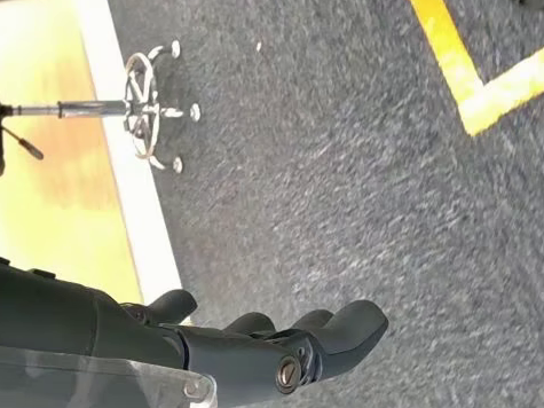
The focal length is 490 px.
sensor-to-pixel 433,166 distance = 82 cm
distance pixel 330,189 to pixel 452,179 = 32 cm
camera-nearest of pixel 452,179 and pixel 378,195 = Pixel 452,179
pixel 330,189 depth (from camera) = 107 cm
